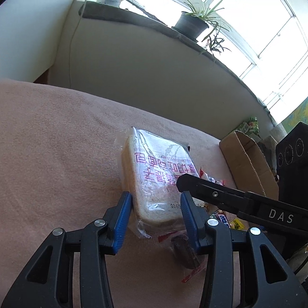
Query: What is the depth value of the cardboard box at (249, 161)? No need to be exact.
Result: Roughly 26 cm.
Query: How much extra distance from the camera does the point at (120, 73) have compared with the point at (195, 181)? No need to be exact.
Result: Roughly 45 cm.
Query: What is the depth value of the point at (138, 229)? No need to be exact.
Result: Roughly 11 cm.
Query: I need the actual distance from the point at (131, 47) to the cardboard box at (249, 161), not the on-screen one. No need to be exact.
Result: Roughly 59 cm.
Query: Tell me the distance between the camera and the point at (114, 179). No need to be exact.
Result: Roughly 18 cm.
Query: Check if the point at (92, 79) is closer to camera than the point at (131, 47). Return a boolean.
Result: False
